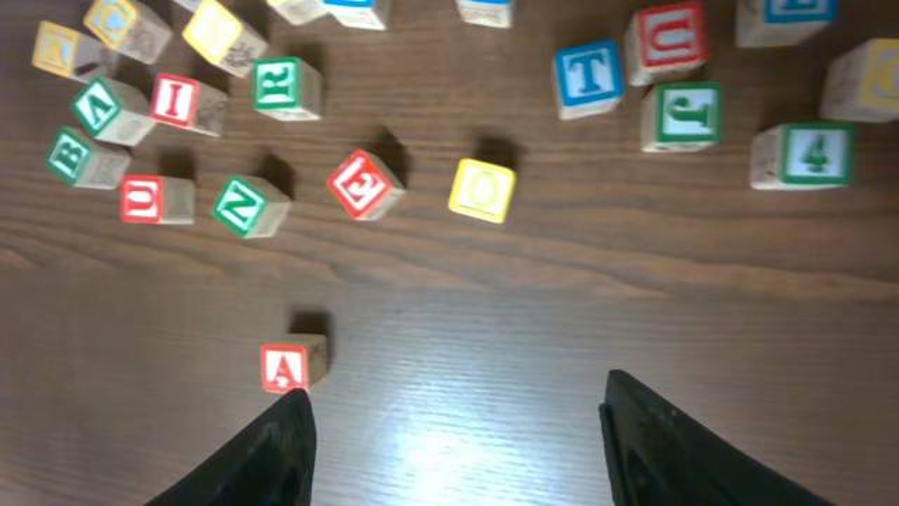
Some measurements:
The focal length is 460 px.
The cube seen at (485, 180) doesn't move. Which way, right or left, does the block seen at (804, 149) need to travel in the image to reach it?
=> left
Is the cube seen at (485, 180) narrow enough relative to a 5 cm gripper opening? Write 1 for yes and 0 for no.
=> 1
